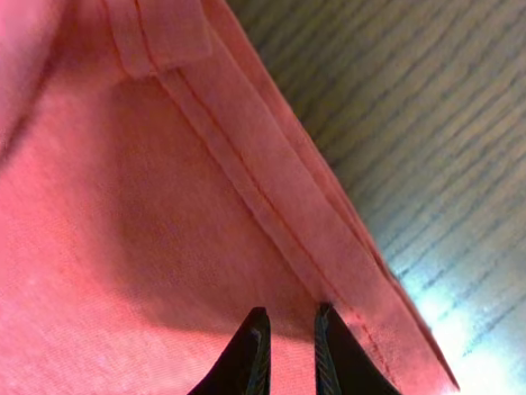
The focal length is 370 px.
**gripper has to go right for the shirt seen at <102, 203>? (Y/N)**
N

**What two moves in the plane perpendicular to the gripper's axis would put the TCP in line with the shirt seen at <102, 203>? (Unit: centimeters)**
It's 5.1 centimeters left and 3.0 centimeters up in the gripper's frame.

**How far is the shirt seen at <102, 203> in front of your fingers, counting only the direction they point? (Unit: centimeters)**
Still 1.8 centimeters.

